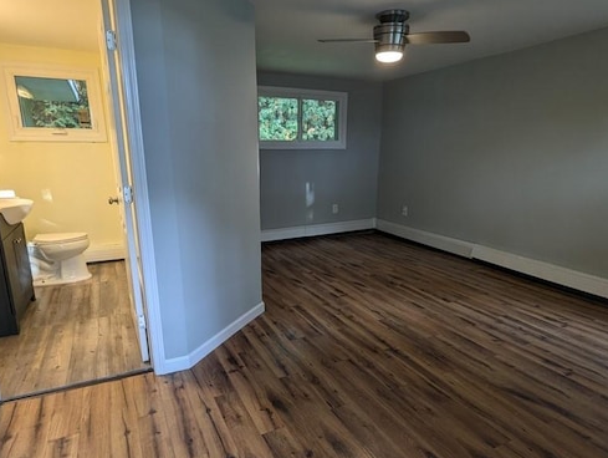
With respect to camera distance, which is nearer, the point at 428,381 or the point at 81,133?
the point at 428,381

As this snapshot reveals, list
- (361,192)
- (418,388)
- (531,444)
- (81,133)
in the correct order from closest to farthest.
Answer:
(531,444), (418,388), (81,133), (361,192)

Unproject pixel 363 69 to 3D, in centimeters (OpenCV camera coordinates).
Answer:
(71, -191, 457)

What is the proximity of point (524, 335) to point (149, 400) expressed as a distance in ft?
8.20

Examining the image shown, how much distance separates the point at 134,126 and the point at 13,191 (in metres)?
2.27

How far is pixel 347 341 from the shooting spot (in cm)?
250

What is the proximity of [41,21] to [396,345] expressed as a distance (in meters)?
3.54

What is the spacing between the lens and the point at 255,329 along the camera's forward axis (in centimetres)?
265

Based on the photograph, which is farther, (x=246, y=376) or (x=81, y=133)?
(x=81, y=133)

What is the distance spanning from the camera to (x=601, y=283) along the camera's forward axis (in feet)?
10.6

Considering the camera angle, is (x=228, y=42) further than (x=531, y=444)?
Yes

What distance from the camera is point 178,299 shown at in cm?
207

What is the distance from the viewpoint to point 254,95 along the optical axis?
2570 mm

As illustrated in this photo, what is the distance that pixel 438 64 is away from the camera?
438cm

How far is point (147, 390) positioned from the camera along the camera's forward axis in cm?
195

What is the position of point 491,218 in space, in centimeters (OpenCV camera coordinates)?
(207, -11, 414)

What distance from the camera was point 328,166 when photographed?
5.42 m

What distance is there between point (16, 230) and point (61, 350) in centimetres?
106

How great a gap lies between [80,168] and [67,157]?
0.15 m

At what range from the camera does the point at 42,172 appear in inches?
146

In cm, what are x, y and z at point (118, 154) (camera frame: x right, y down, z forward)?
(-96, -38, 191)

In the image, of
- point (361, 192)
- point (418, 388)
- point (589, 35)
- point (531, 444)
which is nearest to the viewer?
point (531, 444)
